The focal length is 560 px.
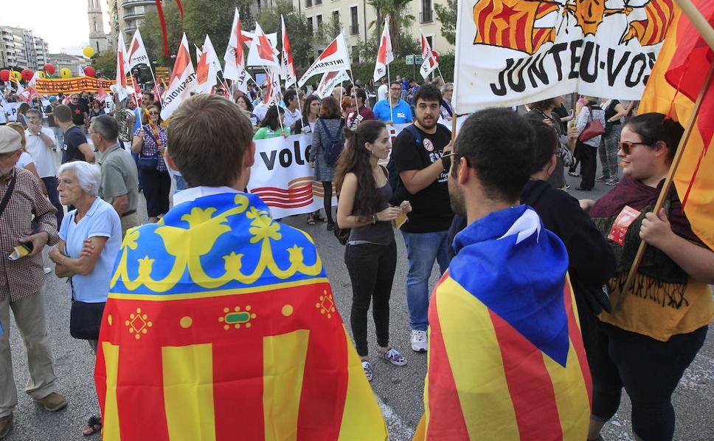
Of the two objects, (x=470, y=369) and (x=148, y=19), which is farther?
(x=148, y=19)

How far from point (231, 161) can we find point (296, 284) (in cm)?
45

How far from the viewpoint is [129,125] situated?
12.1 meters

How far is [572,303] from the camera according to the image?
1.98 meters

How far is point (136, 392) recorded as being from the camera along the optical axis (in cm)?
173

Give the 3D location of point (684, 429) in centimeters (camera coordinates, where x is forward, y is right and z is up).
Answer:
(335, 192, -122)

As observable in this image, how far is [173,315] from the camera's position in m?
1.71

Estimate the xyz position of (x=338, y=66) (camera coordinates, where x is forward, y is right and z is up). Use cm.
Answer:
(1007, -34, 280)

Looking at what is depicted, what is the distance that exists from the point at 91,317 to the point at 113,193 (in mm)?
2346

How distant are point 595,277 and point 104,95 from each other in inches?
931

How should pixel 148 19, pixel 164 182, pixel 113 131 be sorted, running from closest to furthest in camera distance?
pixel 113 131
pixel 164 182
pixel 148 19

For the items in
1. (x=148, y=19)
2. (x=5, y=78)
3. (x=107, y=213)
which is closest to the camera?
(x=107, y=213)

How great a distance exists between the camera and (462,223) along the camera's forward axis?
3.02 m

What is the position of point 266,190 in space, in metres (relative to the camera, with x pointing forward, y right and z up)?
(7.14, -1.15, 0.38)

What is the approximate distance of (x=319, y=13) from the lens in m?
53.4

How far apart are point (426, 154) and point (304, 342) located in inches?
101

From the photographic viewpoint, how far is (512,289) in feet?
5.63

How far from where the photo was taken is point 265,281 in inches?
69.1

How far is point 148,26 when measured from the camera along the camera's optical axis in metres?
52.4

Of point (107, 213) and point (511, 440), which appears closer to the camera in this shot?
point (511, 440)

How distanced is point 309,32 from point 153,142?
146ft

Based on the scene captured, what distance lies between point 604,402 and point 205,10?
4945 centimetres

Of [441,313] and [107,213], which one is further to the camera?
[107,213]
